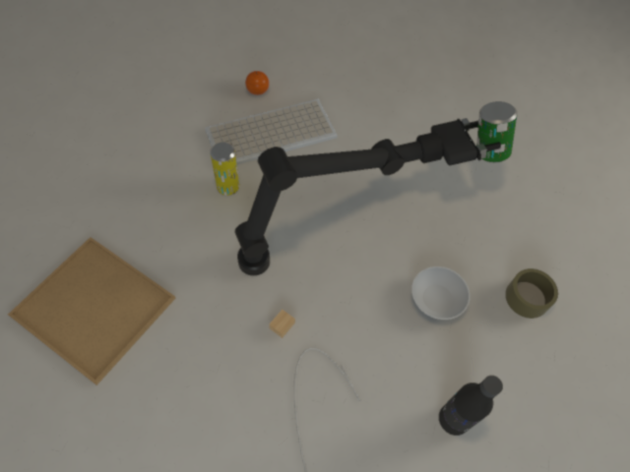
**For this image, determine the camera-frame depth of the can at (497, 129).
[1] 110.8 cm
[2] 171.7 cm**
[1] 110.8 cm

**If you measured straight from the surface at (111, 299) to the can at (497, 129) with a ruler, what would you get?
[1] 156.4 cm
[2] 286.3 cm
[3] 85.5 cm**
[3] 85.5 cm

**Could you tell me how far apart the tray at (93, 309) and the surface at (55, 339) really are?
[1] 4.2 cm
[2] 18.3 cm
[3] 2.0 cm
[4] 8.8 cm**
[4] 8.8 cm

